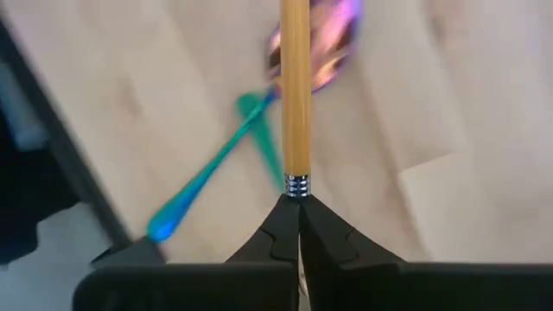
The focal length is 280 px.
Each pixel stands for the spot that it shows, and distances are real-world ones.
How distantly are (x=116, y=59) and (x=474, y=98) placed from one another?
229 mm

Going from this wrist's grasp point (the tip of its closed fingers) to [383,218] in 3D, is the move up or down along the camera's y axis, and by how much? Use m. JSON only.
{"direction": "down", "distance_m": 0.023}

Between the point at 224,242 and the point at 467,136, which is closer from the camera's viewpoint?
the point at 467,136

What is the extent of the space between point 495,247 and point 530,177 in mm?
50

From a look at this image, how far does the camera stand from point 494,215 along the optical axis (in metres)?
0.180

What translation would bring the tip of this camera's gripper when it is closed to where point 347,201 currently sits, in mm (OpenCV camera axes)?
(39, 12, 80)

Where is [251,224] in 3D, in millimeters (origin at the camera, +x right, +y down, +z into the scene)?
(-16, 48, 200)

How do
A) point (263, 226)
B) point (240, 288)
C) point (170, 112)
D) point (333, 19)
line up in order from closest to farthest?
point (240, 288) → point (263, 226) → point (333, 19) → point (170, 112)

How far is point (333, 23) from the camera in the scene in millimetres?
166

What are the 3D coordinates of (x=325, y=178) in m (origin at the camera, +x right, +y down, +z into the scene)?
(0.034, 0.015, 0.187)

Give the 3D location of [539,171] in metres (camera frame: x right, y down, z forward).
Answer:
(0.164, 0.009, 0.172)

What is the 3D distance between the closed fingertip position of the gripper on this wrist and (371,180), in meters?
0.093

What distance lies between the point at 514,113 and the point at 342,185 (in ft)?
0.362

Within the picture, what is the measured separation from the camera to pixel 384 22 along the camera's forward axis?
0.536ft

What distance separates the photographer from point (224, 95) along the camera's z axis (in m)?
0.183

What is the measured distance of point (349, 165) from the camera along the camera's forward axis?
18.4 cm

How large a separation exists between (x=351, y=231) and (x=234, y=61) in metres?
0.139

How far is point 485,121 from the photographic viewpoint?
0.169 meters

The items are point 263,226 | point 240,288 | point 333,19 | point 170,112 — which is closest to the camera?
point 240,288

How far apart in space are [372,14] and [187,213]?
0.587 ft

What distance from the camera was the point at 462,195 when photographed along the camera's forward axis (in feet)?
0.590

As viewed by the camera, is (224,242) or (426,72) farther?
(224,242)

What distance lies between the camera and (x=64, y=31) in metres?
0.185

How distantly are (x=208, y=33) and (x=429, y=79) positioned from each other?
138mm

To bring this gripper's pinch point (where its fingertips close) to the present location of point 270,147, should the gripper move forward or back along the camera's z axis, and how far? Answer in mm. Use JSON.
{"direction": "forward", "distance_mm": 78}

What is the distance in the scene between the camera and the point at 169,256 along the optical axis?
0.214 metres

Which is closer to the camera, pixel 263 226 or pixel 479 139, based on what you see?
pixel 263 226
